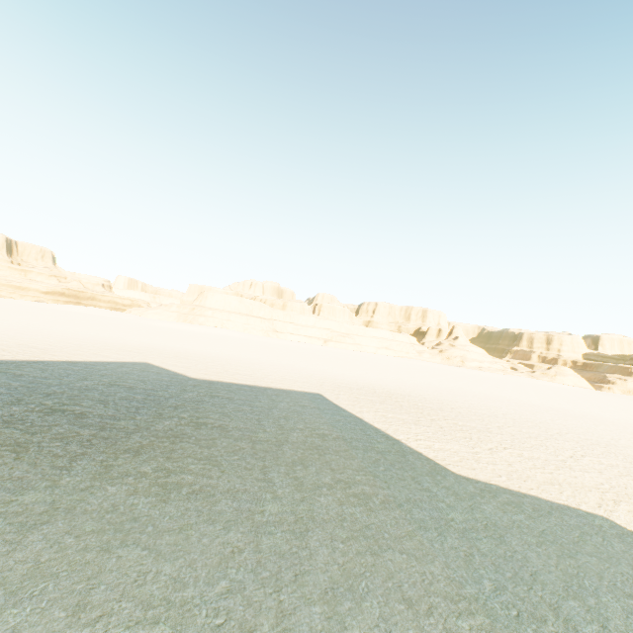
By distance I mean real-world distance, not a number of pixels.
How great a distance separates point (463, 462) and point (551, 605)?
5.53 m

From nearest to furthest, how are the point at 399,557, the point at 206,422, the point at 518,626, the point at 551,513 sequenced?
the point at 518,626 → the point at 399,557 → the point at 551,513 → the point at 206,422

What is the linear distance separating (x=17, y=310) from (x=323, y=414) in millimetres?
51814

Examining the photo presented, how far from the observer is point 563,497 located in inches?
320

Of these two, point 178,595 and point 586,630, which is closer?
point 178,595

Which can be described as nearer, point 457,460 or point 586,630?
point 586,630

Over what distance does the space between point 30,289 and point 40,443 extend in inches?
3619

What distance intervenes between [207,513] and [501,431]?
14581 millimetres

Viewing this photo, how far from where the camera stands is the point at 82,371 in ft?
44.6

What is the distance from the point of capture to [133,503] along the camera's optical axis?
16.6 feet

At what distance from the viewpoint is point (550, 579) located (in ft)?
16.0

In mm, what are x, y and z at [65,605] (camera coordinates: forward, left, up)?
(3234, 2562, -2956)

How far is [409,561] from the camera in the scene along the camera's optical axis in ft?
15.6

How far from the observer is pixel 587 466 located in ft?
37.4

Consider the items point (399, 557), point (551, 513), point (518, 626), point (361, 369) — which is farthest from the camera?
point (361, 369)

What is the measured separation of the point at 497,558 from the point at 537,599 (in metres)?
0.80

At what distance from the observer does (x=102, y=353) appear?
62.2 feet

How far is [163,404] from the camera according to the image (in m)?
10.7

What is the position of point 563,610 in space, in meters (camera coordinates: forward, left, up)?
(4.25, -3.32, -3.95)

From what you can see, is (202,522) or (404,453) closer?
(202,522)

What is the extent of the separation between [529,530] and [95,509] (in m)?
7.77

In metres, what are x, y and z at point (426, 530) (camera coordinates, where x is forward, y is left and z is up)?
(5.64, -1.97, -3.82)

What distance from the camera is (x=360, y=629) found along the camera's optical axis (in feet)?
11.5
